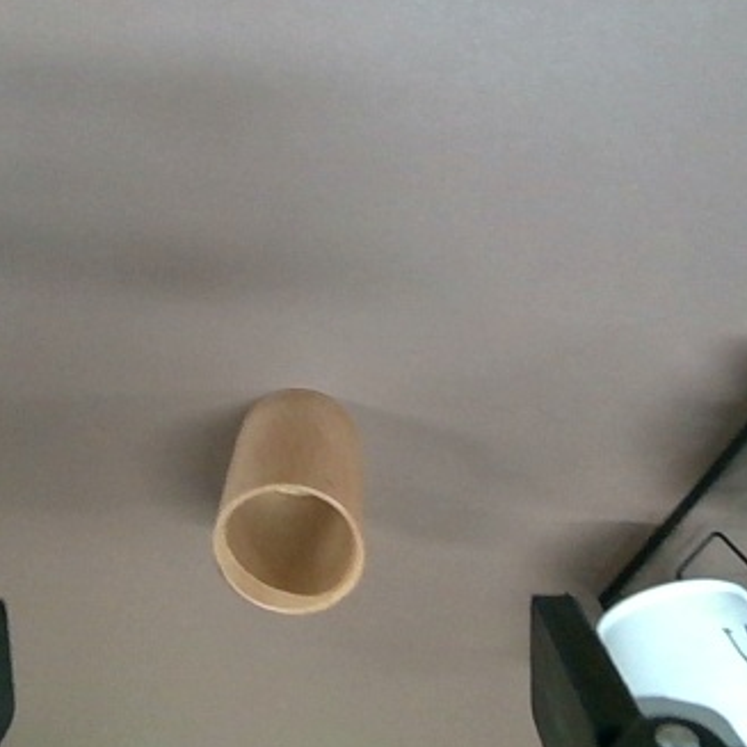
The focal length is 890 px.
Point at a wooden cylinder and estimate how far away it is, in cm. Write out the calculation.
Position in the image: (288, 526)
Opposite edges: (288, 389), (288, 613)
Size in the image = 613 − 389 = 224 px
Real size ≈ 14.0 cm
Distance from the camera = focal length × real size ÷ size in the image = 890 × 14.0 ÷ 224 = 55.6 cm
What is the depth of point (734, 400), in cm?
58.4
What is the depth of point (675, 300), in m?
0.56
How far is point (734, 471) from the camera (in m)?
0.59
